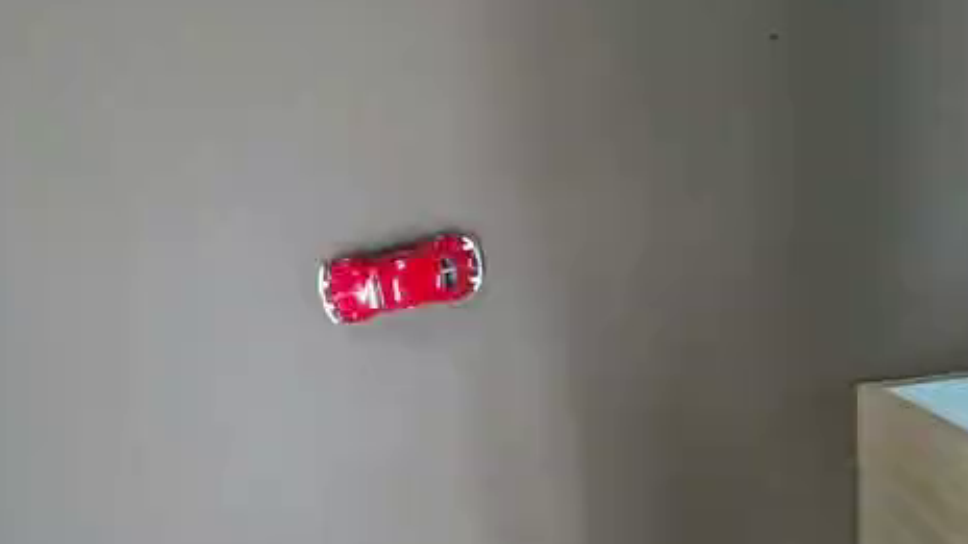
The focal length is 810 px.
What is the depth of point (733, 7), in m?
0.564
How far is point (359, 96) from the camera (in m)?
0.577
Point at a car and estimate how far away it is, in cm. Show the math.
Location: (399, 276)
Edges: (320, 294), (483, 260)
Apparent size = sqrt((483 - 320)**2 + (294 - 260)**2) = 167 px
True size ~ 12.1 cm
Distance from the camera = focal length * true size / apparent size = 810 * 12.1 / 167 = 58.7 cm
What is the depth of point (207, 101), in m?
0.577
